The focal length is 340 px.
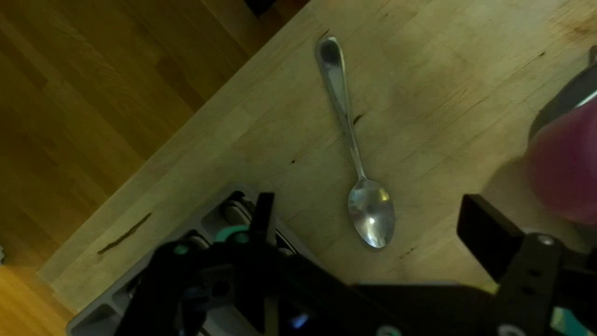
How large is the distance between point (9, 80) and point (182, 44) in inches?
28.17

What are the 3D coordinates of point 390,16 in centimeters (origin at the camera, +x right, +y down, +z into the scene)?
(7.5, -12.8, 28.8)

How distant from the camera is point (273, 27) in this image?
3.770ft

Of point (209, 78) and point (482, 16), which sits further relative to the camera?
point (209, 78)

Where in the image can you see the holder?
(100, 320)

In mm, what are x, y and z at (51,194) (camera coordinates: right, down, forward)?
(-1029, 104, 1412)

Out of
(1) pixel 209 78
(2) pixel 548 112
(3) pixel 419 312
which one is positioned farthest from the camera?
(1) pixel 209 78

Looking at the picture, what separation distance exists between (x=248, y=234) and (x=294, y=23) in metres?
0.23

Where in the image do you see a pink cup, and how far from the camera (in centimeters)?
(568,168), 18.4 centimeters

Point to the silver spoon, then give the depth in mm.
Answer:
[370,219], 313 mm

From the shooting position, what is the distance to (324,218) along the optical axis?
13.35 inches

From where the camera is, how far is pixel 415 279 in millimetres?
345

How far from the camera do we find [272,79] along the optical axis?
0.31 m

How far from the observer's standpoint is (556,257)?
104mm

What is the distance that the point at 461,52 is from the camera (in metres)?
0.29

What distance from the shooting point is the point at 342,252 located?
0.35 meters

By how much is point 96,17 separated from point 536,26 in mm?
1370

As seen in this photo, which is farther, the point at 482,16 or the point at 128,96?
the point at 128,96

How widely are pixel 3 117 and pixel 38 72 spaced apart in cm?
25.5

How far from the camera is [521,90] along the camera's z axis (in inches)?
11.53
